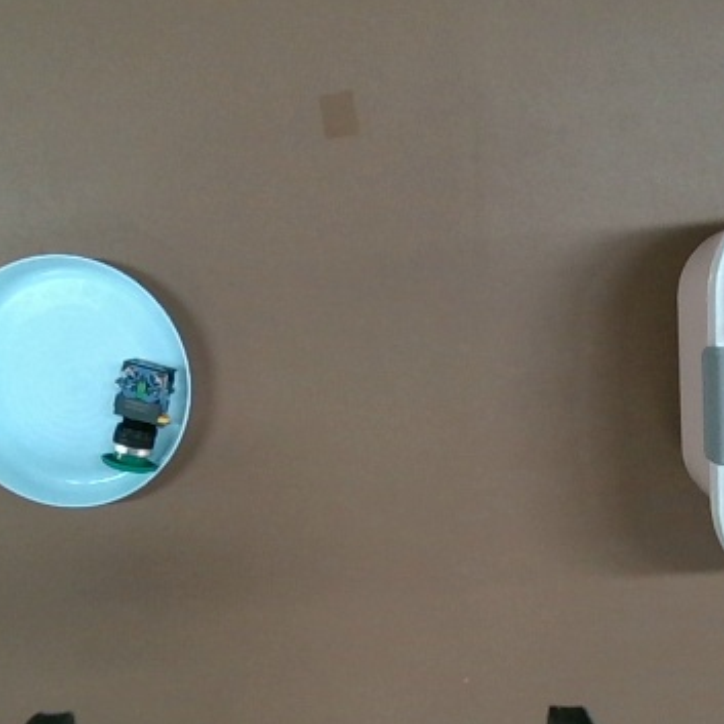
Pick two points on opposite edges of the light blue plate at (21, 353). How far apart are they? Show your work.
True size ≈ 18.6 cm
Edges: (65, 255), (65, 507)
Size in the image = 507 - 255 = 252 px
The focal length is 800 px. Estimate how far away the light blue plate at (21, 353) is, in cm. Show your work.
Depth = focal length · true size / size in the image = 800 · 18.6 / 252 = 59.0 cm
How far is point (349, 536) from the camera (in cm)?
60.8
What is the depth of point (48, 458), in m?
0.602
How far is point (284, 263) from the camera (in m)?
0.572
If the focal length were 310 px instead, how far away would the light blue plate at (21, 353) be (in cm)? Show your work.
Depth = focal length · true size / size in the image = 310 · 18.6 / 252 = 22.9 cm
